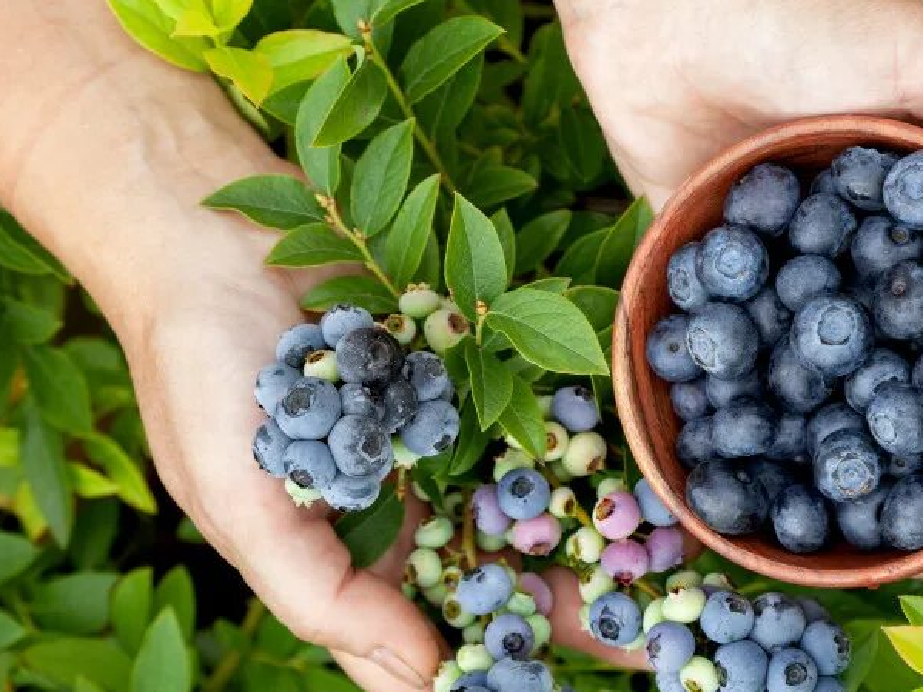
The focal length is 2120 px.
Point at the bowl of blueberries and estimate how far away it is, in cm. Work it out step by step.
Location: (842, 352)
Endpoints: (791, 581), (897, 124)
Apparent span = √((897 - 791)² + (581 - 124)²) = 469 px
Actual span ≈ 11.4 cm
Depth = focal length × actual span / apparent span = 2120 × 11.4 / 469 = 51.5 cm
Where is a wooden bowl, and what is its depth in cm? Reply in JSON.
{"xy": [657, 304], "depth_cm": 53.3}
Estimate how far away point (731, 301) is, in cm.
51.9
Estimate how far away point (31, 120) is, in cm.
59.3
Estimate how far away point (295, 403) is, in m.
0.472
